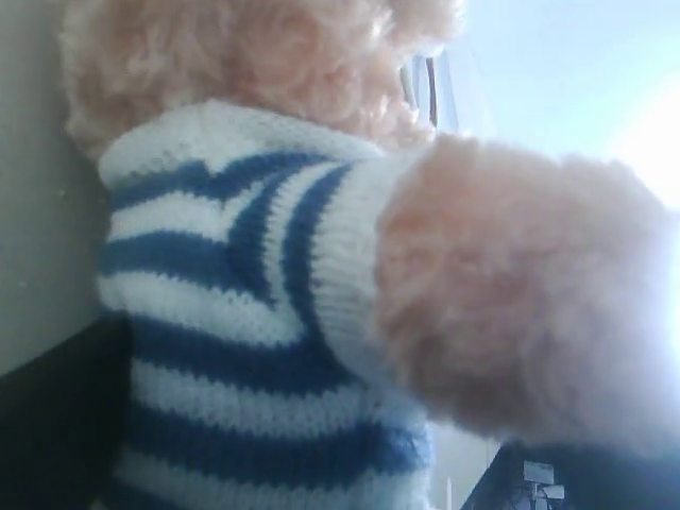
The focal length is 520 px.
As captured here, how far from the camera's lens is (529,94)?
41.05 inches

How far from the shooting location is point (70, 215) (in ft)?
0.534

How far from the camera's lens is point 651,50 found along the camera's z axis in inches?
34.29

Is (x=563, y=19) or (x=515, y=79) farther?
(x=515, y=79)

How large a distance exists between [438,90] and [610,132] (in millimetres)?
702

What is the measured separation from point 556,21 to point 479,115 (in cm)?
18.2

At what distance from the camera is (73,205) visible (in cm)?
16.4

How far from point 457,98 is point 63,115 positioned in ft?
2.123

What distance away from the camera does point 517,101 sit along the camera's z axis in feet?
3.523

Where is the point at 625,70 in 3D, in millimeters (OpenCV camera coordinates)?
(508, -284, 934)

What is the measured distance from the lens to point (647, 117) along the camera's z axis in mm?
1067

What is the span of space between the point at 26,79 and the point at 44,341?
0.076 meters

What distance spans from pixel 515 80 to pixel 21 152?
992 mm

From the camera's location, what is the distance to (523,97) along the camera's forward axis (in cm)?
105.8

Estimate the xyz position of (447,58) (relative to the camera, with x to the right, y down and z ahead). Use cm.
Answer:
(14.5, -22.7, 69.2)

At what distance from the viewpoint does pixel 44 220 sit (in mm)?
155

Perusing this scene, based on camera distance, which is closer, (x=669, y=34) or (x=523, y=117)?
(x=669, y=34)

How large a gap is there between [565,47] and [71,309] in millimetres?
926

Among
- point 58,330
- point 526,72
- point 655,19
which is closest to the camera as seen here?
point 58,330

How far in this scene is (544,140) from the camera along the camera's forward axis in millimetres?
1222

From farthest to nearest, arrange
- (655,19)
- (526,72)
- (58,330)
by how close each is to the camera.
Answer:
(526,72)
(655,19)
(58,330)

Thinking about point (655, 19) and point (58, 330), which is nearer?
point (58, 330)

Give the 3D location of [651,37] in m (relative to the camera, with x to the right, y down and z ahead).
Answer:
(0.500, -0.309, 0.842)
